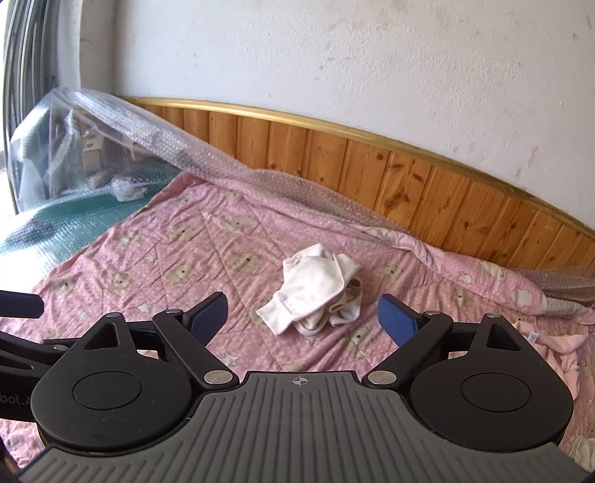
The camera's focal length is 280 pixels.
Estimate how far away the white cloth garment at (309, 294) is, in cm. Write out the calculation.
Actual size: about 13.7 cm
Opposite edges: (283, 280), (356, 319)
Apparent size = sqrt((356 - 283)^2 + (319 - 280)^2) = 83 px
Depth = focal length * actual size / apparent size = 280 * 13.7 / 83 = 46.2 cm
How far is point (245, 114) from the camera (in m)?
0.608
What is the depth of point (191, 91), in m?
0.630
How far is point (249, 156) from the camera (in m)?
0.665
